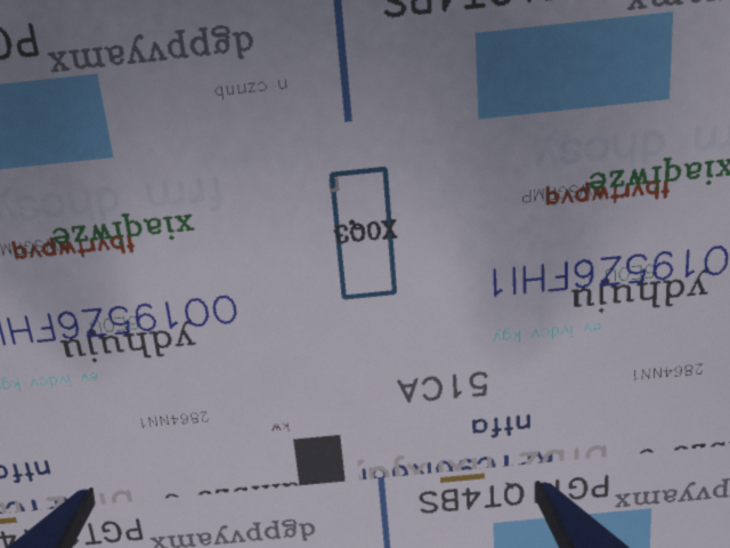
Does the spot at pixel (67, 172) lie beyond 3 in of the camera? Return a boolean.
True

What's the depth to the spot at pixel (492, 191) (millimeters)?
Roughly 158 mm

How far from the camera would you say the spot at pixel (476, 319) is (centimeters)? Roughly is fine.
Roughly 17 cm

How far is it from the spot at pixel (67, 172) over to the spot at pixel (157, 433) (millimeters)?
Roughly 68 mm

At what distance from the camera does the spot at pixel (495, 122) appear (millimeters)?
Roughly 153 mm

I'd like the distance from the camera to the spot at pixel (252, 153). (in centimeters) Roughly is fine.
Roughly 15 cm

